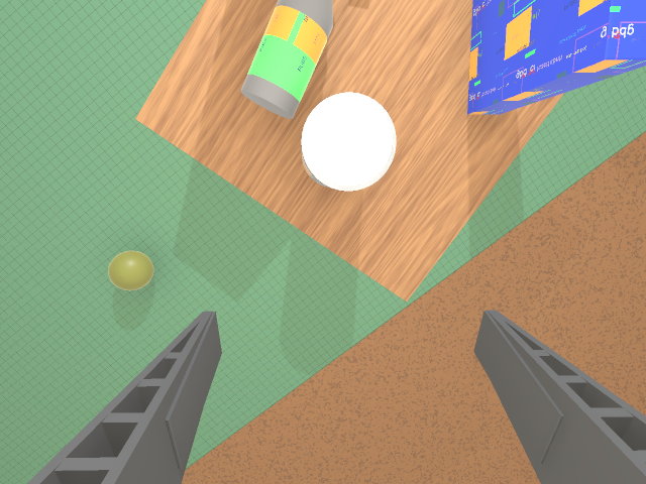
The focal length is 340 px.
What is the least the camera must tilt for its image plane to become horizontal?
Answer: around 11 deg
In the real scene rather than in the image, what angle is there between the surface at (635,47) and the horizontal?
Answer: around 0 deg
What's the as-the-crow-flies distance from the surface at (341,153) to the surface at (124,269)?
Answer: around 9.2 in
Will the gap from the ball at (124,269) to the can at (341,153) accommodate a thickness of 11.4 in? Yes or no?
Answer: no
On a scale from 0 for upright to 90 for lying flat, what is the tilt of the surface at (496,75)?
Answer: around 0 deg
